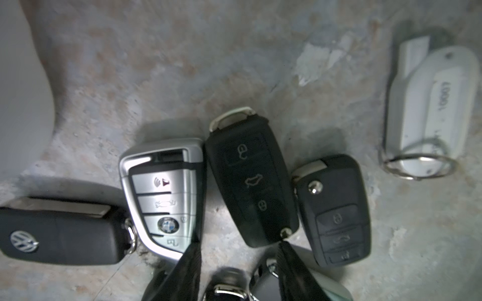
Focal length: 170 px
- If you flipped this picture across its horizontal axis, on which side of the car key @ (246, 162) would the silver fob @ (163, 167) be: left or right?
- left
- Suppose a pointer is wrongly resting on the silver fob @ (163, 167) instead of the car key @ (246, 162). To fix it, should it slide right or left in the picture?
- right
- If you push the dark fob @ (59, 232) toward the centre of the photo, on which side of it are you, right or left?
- left
